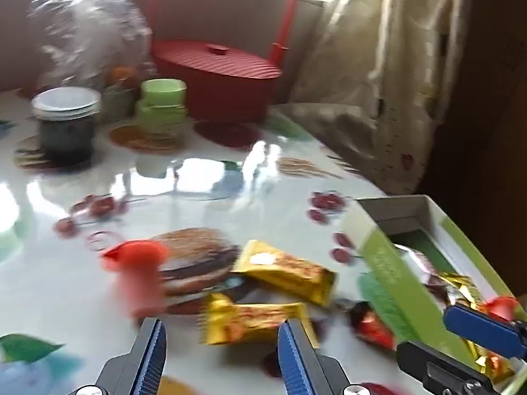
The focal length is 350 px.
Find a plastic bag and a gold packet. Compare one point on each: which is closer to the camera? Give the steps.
Plastic bag: at (91, 30), depth ~ 34.5 cm
Gold packet: at (301, 277), depth ~ 25.7 cm
Depths: 25.7 < 34.5
Answer: gold packet
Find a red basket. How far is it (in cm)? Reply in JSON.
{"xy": [229, 83], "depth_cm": 44.1}
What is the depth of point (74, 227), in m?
0.270
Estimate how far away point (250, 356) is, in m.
0.222
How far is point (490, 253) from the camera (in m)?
0.815
